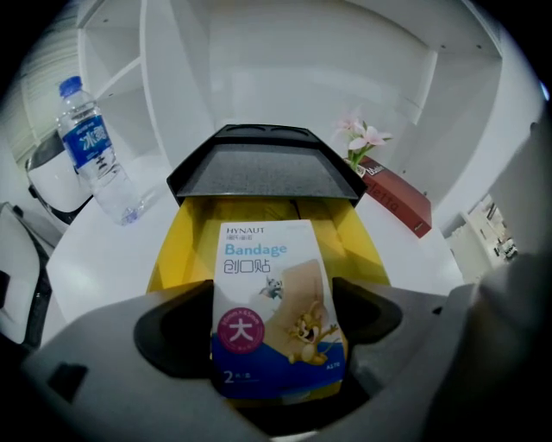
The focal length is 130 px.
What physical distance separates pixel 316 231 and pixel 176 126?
353mm

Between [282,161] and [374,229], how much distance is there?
187 millimetres

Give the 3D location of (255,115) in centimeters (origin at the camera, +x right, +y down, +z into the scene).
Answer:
(-6.5, -34.4, 36.1)

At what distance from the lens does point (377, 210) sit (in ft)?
0.73

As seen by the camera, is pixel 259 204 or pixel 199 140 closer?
pixel 259 204

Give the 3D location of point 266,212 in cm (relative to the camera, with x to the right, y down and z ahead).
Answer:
(-1.1, -0.8, 17.1)

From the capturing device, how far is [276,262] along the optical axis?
0.322 feet

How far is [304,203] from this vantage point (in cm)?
18.7

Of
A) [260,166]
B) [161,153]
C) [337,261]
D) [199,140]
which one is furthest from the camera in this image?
[199,140]

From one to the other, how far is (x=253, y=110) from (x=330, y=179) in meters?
0.39

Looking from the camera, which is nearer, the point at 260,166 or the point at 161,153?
the point at 260,166

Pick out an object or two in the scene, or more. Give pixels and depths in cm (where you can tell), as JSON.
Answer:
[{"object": "yellow container", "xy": [175, 253], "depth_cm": 10.5}, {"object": "bottle", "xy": [94, 155]}, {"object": "small package", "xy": [274, 310]}, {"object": "bench", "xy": [96, 256]}]

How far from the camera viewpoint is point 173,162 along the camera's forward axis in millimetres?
239

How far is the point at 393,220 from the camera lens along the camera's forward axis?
0.21 m

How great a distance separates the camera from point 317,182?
14.5 centimetres

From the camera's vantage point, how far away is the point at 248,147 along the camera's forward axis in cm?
20.2

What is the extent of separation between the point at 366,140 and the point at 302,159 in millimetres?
119

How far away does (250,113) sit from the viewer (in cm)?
35.8
